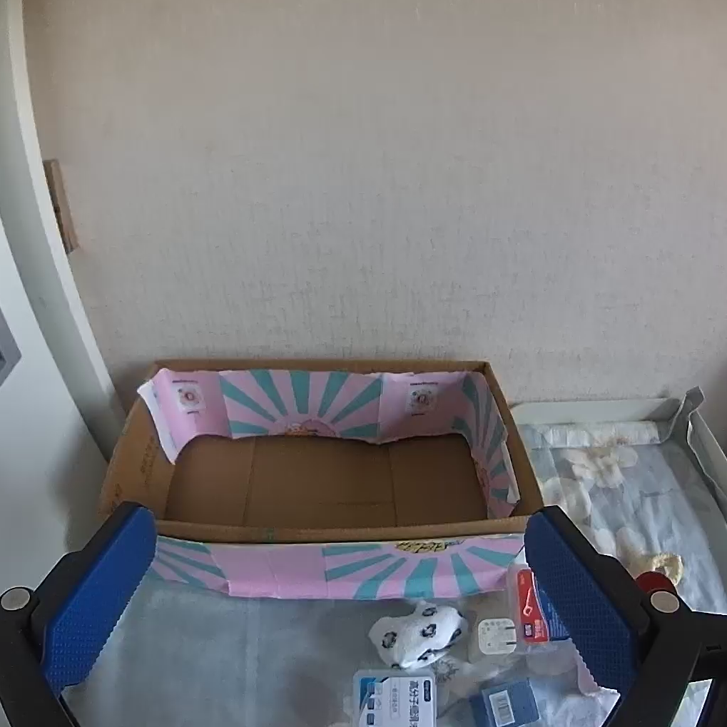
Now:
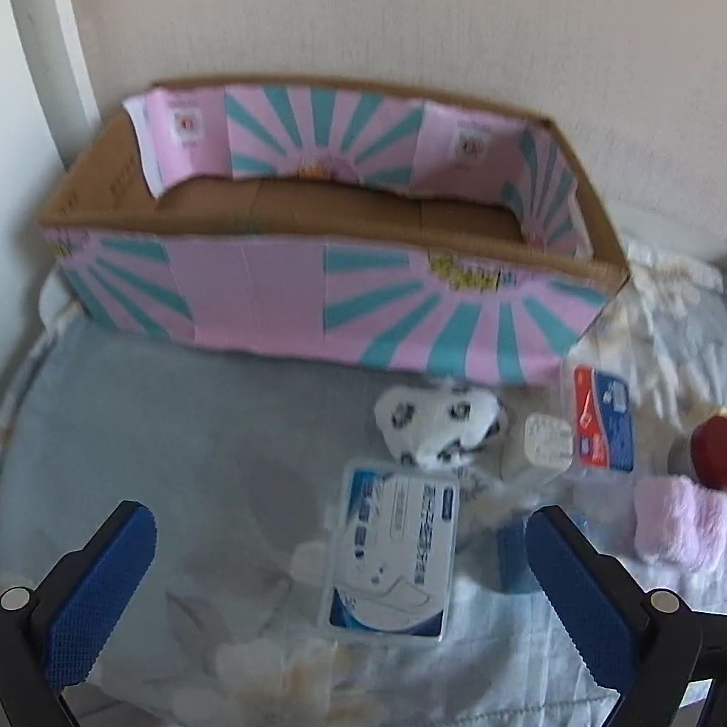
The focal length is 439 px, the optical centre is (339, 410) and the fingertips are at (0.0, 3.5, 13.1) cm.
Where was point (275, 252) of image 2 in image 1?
[288, 550]
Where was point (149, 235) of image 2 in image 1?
[196, 541]
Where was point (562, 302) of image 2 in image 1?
[496, 543]
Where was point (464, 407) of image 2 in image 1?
[431, 627]
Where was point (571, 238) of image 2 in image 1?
[504, 478]
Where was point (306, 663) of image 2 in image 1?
out of view
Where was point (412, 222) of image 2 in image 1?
[381, 473]
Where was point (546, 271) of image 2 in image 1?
[479, 535]
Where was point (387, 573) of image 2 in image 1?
out of view
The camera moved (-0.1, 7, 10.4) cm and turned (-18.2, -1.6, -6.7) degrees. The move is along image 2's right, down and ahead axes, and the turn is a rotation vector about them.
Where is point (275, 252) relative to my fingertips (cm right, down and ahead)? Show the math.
Match in image 1: (288, 550)
Lens distortion: too large to triangulate
Depth ≈ 20.0 cm
Right of the camera ≈ -3.1 cm
Down from the camera ≈ -7.6 cm
From the fingertips = (right, down, depth) − fingertips = (-3.1, -7.6, 20.0) − (0.0, 3.5, 13.1) = (-3.1, -11.1, 6.9) cm
Is that point where the fingertips would close? no
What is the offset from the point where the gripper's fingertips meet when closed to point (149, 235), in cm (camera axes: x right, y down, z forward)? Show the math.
Match in image 1: (196, 541)
Lens distortion: too large to triangulate
Depth ≈ 19.4 cm
Right of the camera ≈ -9.6 cm
Down from the camera ≈ -8.8 cm
From the fingertips = (right, down, depth) − fingertips = (-9.6, -8.8, 19.4) − (0.0, 3.5, 13.1) = (-9.6, -12.3, 6.3) cm
Is that point where the fingertips would close? no
